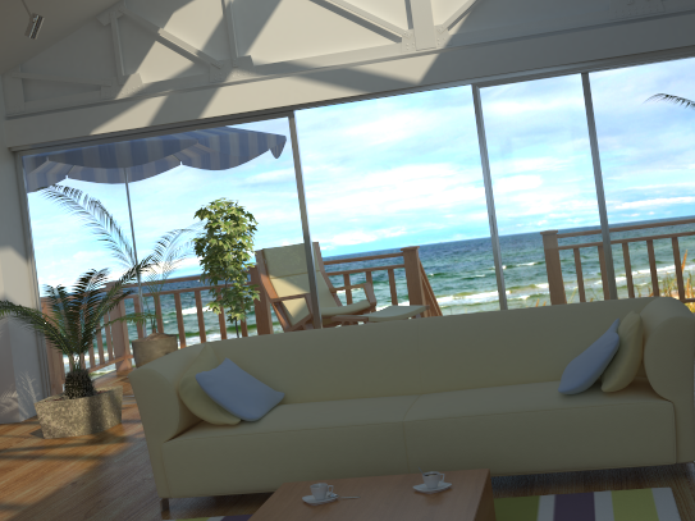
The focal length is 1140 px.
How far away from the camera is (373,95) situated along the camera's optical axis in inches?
309

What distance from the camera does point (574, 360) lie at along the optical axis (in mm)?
4923

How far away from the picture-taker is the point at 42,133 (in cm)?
830

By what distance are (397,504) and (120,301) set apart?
4863mm

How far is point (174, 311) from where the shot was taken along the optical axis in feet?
27.3

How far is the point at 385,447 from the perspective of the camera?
4798 mm

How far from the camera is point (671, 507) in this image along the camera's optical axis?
13.8 ft

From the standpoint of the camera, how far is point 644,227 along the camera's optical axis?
758 centimetres

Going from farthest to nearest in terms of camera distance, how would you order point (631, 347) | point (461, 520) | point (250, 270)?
point (250, 270) → point (631, 347) → point (461, 520)

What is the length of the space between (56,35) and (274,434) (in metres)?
4.45

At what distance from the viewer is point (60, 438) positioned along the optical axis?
23.9 ft

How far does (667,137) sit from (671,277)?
92 centimetres

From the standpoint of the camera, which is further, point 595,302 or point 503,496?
point 595,302

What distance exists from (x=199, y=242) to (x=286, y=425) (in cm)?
304

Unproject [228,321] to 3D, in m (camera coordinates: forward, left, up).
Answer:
(8.25, 0.87, -0.44)

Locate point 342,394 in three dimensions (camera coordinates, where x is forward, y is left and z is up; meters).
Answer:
(5.48, 0.03, -0.64)

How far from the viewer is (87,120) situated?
8.23m

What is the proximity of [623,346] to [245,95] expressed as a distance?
4.07 m

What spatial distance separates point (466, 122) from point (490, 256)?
1.72 m

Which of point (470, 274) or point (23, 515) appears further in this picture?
point (470, 274)

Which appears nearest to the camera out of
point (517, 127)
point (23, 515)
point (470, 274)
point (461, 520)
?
point (461, 520)

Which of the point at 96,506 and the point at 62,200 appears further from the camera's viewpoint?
the point at 62,200

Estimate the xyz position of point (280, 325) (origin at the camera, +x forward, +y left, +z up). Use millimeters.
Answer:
(8176, 479, -466)
